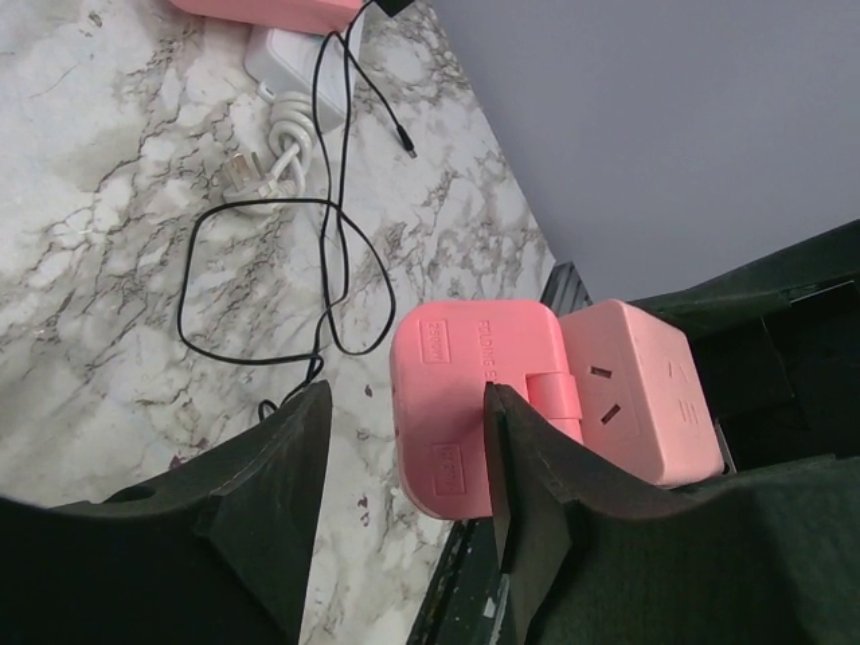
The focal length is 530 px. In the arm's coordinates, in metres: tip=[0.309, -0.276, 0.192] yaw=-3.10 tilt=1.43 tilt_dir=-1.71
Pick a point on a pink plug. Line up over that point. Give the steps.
Pink plug: at (450, 397)
Going straight down, the gripper lands at: (390, 401)
Gap right in the image ≈ 0.013 m
Gap up in the image ≈ 0.002 m
Image right, in the arm's axes = (cos(yaw), sin(yaw)) = (cos(-3.10), sin(-3.10)) = (-0.999, -0.042)
Image up, in the arm's axes = (-sin(yaw), cos(yaw)) = (0.042, -0.999)
Move = gap right × image right + gap up × image up = 0.013 × (-0.999, -0.042) + 0.002 × (0.042, -0.999) = (-0.013, -0.003) m
Target = tip + move = (0.309, -0.276) + (-0.013, -0.003) = (0.296, -0.279) m
Distance to move = √((-0.013)² + (-0.003)²) = 0.013 m
Lined up before moving (within 0.02 m)? 0.013 < 0.02, so yes
